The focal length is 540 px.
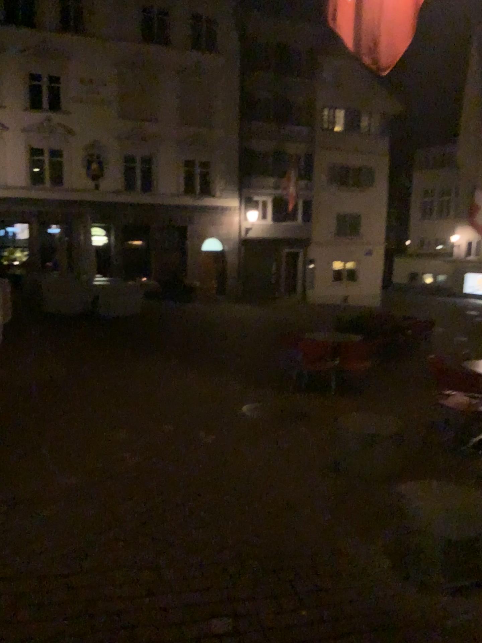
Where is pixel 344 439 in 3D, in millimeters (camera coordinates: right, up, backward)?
(952, -1145, -4934)

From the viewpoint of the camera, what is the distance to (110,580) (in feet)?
8.52

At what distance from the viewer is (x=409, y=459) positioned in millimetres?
4328

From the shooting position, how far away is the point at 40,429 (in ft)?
15.2

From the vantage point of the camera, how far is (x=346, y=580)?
2.73 m

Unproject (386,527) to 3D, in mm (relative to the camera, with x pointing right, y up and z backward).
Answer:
(889, -1291, -3266)

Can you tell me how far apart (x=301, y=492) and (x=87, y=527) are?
1480mm

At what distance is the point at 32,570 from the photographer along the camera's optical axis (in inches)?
104

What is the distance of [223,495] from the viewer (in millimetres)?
3637

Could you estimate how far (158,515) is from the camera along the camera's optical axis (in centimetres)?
328

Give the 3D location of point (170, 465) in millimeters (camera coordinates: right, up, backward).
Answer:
(-529, -1146, -4113)

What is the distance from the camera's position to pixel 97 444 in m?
4.41

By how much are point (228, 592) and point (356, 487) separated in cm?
158

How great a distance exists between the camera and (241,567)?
278 centimetres
